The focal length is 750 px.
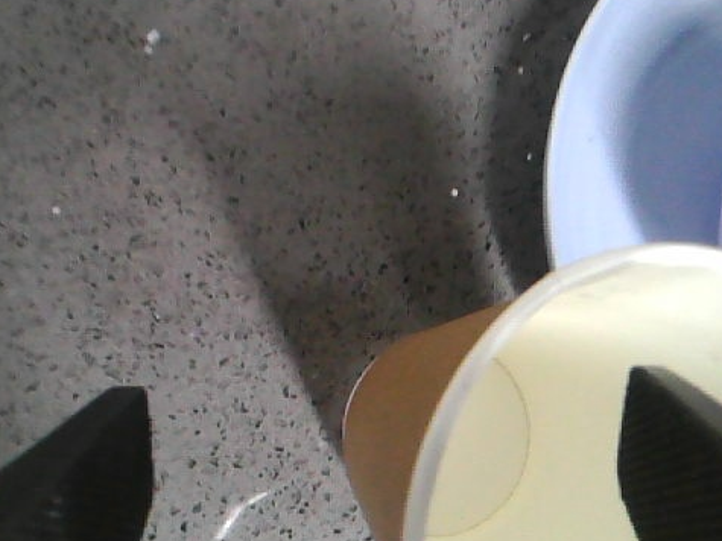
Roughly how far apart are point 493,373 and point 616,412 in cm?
5.8

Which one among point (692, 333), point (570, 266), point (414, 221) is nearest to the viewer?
point (570, 266)

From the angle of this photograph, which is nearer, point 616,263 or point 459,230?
point 616,263

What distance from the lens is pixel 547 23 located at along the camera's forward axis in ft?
0.841

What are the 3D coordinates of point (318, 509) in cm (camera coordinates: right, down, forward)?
(-1.3, 7.2, 23.1)

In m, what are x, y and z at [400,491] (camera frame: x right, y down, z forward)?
(0.006, 0.034, 0.118)

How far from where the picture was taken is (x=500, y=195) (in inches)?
9.80

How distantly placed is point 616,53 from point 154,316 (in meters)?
0.167

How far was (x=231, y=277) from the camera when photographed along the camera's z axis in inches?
9.14

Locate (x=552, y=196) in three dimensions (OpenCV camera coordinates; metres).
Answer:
(0.058, -0.022, 0.223)

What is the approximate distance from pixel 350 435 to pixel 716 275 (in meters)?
0.118

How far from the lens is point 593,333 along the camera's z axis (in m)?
0.168

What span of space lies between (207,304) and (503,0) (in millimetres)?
144

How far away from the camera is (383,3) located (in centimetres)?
24.7

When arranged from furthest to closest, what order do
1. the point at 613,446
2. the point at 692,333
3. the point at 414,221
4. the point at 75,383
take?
the point at 414,221 → the point at 75,383 → the point at 613,446 → the point at 692,333

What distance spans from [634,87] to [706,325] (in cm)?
12.7

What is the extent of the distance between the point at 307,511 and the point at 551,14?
0.184 metres

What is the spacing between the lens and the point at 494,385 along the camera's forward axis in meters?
0.230

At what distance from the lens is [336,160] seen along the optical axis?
0.790 feet

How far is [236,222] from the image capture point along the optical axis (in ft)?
0.767

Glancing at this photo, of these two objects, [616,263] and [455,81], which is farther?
[455,81]

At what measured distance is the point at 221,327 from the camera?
230 millimetres

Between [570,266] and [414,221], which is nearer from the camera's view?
[570,266]
